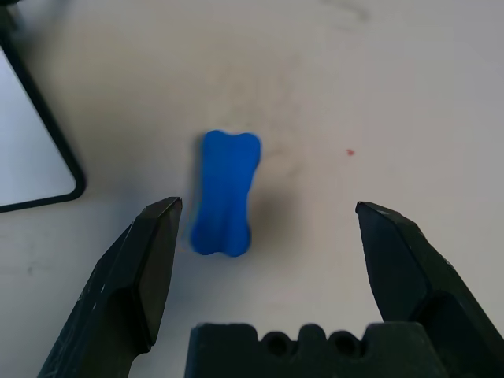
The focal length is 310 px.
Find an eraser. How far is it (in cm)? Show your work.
Position in the image: (224, 194)
Endpoints: (215, 252), (230, 133)
Span in pixels = sqrt((230 - 215)**2 + (252 - 133)**2) = 120 px
Physical span ~ 6.3 cm
Distance = focal length * physical span / span in pixels = 310 * 6.3 / 120 = 16.3 cm
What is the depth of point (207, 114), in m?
0.175
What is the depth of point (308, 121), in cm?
16.9
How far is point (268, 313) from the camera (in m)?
0.160
